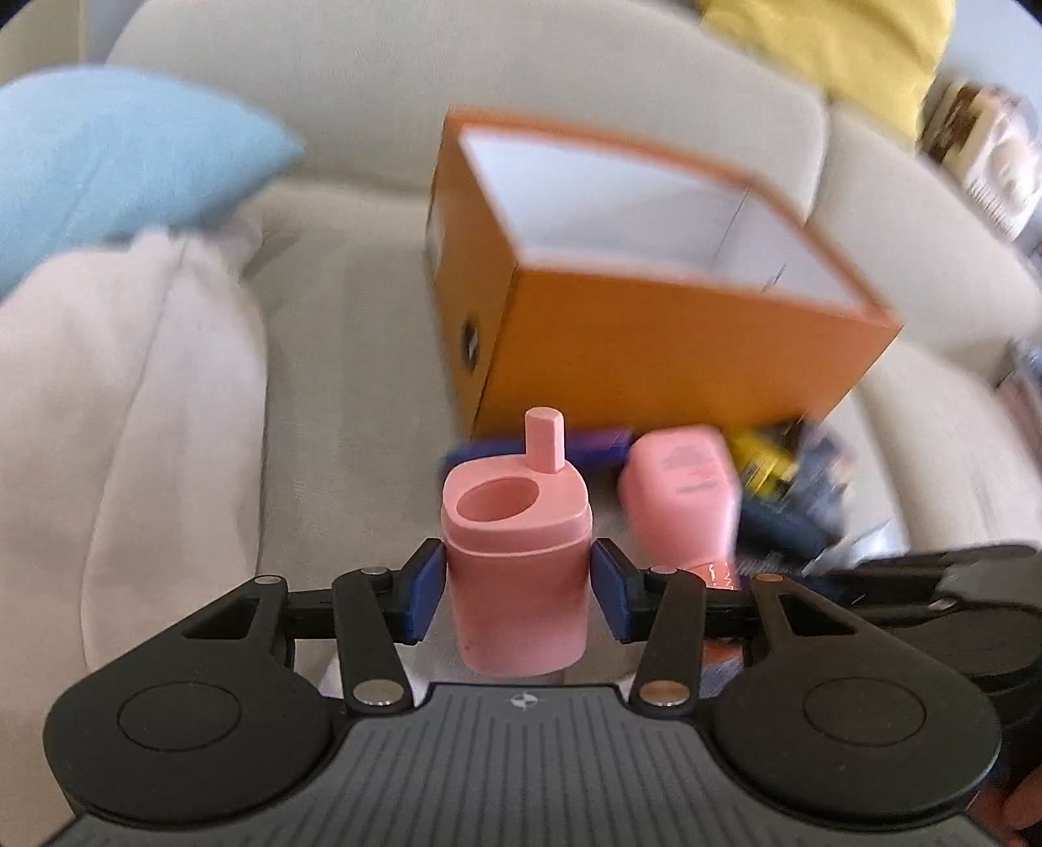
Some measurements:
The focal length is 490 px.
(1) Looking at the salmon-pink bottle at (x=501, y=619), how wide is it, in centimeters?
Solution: 3.9
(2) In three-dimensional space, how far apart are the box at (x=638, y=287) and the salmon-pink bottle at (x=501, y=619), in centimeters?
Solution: 12.7
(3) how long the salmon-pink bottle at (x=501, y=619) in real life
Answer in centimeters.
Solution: 6.8
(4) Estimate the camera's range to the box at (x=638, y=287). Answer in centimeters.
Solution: 17.4
